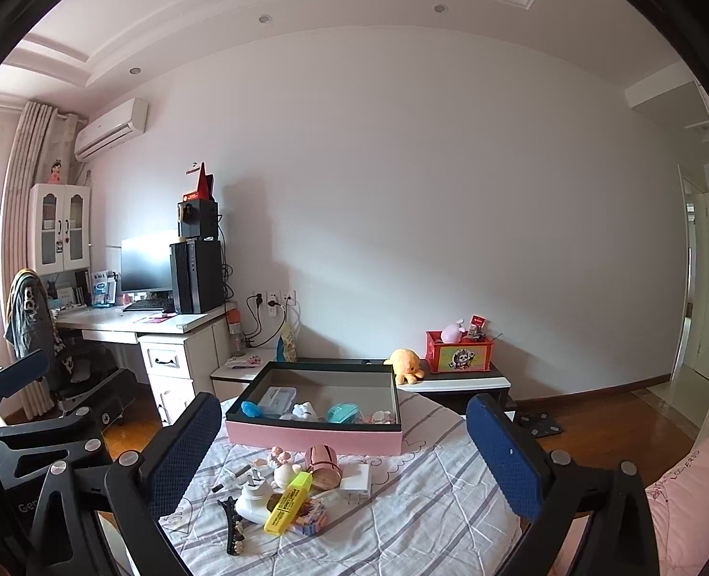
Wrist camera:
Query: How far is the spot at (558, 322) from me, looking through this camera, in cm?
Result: Depth: 154.3 centimeters.
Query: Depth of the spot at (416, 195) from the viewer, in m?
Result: Maybe 1.529 meters.
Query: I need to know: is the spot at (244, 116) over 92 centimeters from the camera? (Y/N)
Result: Y
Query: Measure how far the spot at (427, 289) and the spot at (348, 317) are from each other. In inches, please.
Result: Straight line: 18.2 inches.
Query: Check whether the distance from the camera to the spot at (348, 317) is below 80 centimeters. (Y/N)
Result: N
